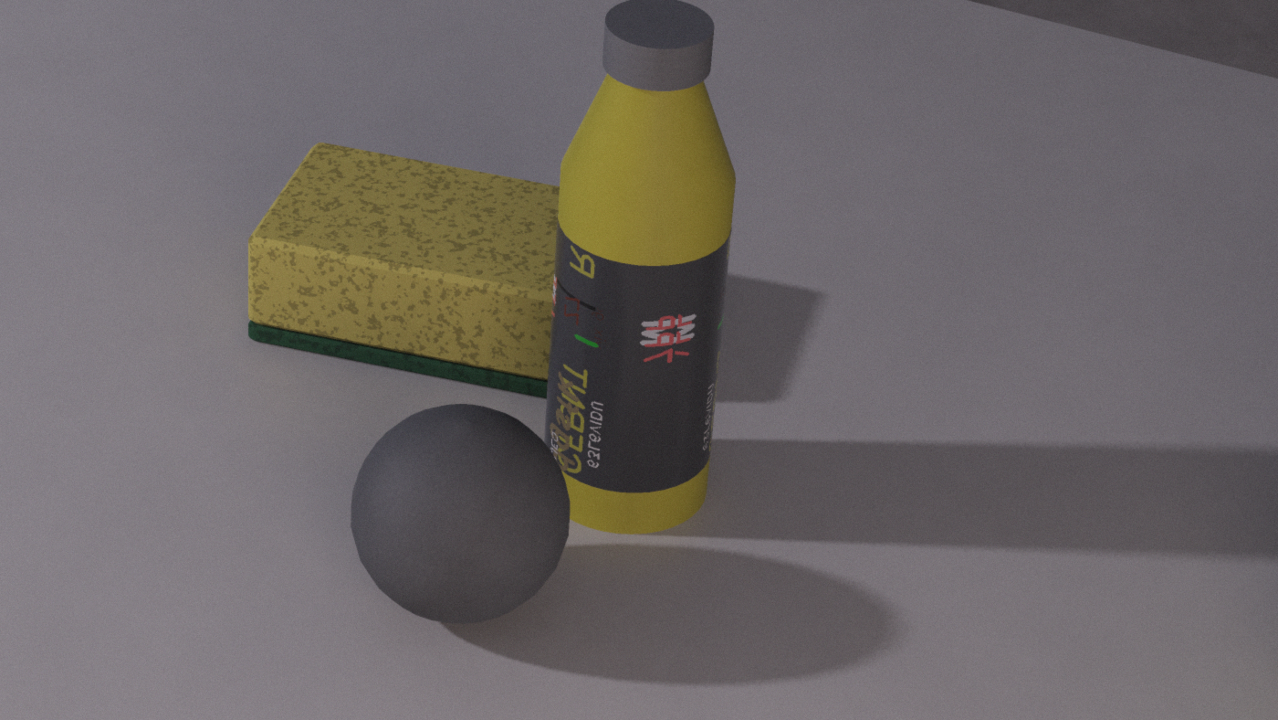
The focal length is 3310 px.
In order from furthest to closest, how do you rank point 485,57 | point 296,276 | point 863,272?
point 485,57, point 863,272, point 296,276

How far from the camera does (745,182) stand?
1147mm

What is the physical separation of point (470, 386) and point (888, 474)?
0.133 meters

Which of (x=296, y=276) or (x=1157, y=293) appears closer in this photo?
(x=296, y=276)

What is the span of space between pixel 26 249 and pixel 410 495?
24.1 cm

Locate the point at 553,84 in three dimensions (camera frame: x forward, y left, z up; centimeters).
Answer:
(119.6, 3.1, 9.9)

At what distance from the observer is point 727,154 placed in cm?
92.8

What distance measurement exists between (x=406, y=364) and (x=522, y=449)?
135mm

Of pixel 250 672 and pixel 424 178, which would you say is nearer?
pixel 250 672

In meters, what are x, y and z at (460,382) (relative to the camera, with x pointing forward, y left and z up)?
(1.032, 0.056, -0.007)

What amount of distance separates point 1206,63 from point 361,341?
1.247 ft

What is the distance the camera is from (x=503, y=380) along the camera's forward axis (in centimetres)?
102.7

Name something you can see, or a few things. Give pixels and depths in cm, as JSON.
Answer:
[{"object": "ball", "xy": [460, 513], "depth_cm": 89.3}]

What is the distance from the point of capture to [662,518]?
0.972m

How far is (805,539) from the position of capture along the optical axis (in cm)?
97.5

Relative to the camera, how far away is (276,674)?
908mm

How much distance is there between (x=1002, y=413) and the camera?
1038 millimetres

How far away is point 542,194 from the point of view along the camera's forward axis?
105.7 cm
